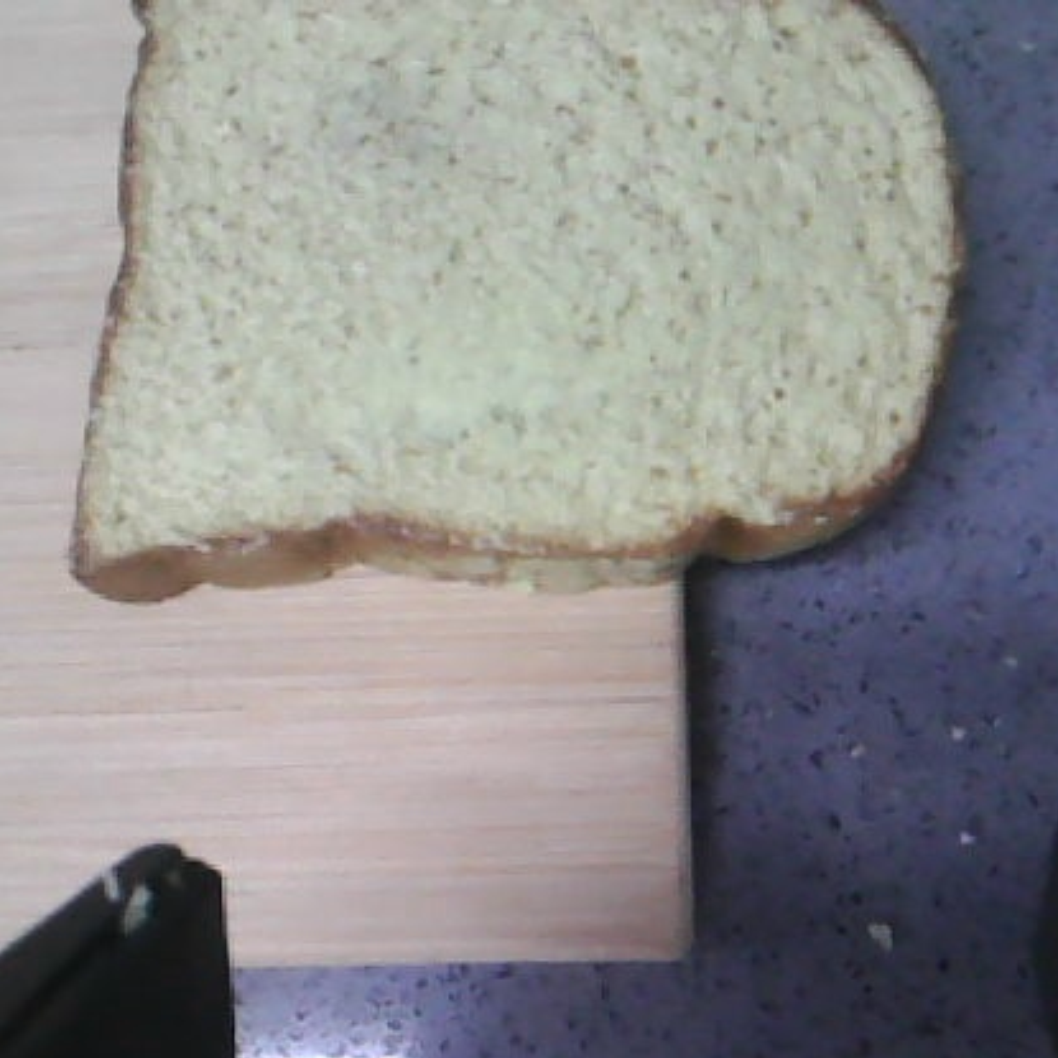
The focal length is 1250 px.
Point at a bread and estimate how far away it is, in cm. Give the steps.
Position in the image: (554, 294)
Endpoints: (113, 299), (949, 299)
Apparent span = 949 - 113 = 836 px
Actual span ≈ 13.8 cm
Depth = focal length * actual span / apparent span = 1250 * 13.8 / 836 = 20.6 cm
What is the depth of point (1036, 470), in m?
0.227
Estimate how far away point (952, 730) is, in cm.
21.6
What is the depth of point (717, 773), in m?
0.217
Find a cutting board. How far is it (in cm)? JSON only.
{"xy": [419, 771], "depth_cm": 20.5}
